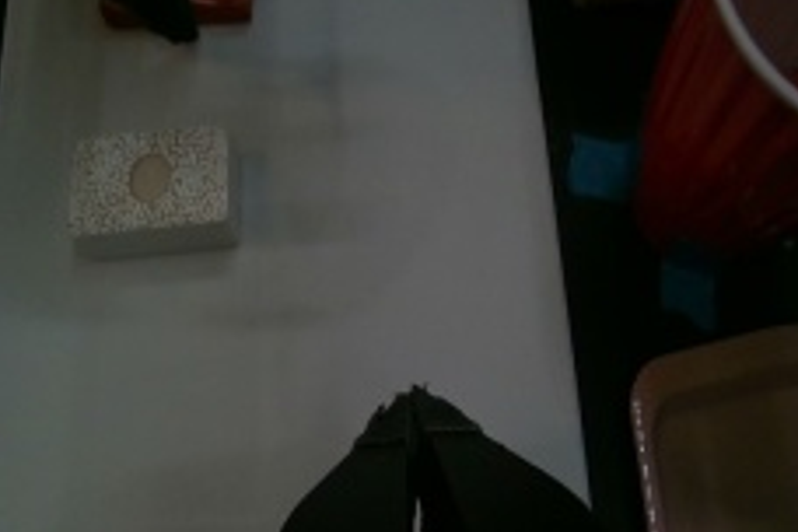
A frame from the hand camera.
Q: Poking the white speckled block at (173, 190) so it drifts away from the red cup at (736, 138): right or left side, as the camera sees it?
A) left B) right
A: B) right
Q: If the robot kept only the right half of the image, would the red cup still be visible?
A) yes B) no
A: A) yes
